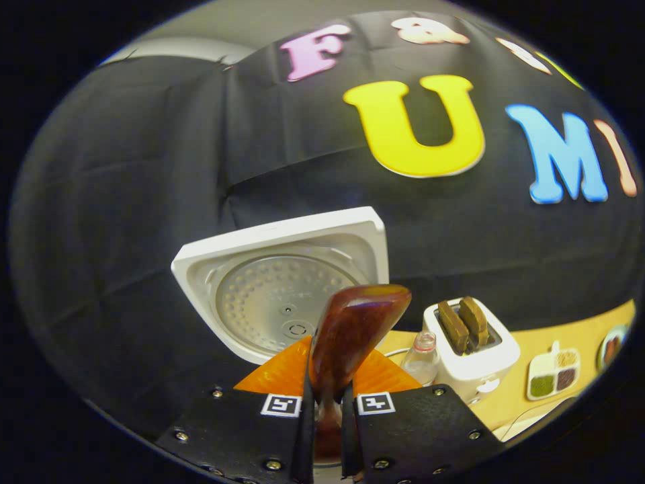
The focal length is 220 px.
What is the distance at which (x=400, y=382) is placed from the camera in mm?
75

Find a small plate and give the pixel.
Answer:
(611,345)

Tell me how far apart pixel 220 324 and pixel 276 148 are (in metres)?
0.540

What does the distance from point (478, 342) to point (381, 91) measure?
1.980 ft

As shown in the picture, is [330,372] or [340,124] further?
[340,124]

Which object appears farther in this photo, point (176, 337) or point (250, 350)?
point (176, 337)

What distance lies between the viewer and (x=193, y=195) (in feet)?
1.951

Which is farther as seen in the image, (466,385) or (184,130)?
(184,130)

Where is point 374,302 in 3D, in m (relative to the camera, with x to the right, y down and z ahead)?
(0.016, 0.021, 0.063)

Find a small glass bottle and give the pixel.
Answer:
(422, 359)

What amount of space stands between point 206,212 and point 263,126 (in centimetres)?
35.0

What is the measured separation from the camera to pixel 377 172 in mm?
465

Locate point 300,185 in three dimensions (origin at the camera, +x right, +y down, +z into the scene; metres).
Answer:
(-0.058, -0.170, 0.553)

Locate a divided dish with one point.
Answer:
(553, 376)

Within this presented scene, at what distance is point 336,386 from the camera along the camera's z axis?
0.074m

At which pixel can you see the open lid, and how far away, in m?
(285, 296), 0.204 m

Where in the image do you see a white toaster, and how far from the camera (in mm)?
(469, 345), 220 mm

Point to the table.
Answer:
(567, 335)

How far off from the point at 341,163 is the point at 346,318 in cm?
49.7

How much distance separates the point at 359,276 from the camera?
19.5cm

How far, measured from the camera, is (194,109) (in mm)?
543

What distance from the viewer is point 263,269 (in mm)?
187

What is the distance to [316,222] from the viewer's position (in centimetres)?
18.2
